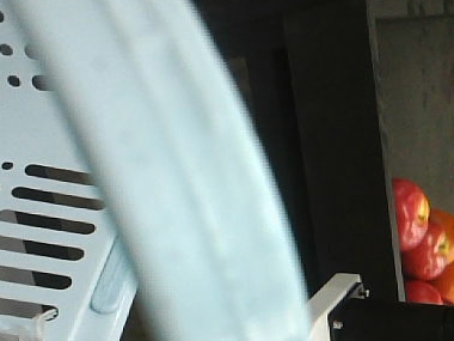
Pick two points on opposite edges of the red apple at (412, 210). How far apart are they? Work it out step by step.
Physical span ≈ 9.8 cm
Edges: (409, 180), (416, 246)
Span in pixels = sqrt((416 - 409)^2 + (246 - 180)^2) = 66 px
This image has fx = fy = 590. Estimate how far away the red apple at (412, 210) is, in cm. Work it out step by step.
Distance = focal length * physical span / span in pixels = 590 * 9.8 / 66 = 87.6 cm
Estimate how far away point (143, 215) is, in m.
0.06
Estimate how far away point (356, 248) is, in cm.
80.4
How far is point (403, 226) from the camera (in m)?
0.85
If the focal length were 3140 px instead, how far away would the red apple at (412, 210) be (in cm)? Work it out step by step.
Distance = focal length * physical span / span in pixels = 3140 * 9.8 / 66 = 466.2 cm
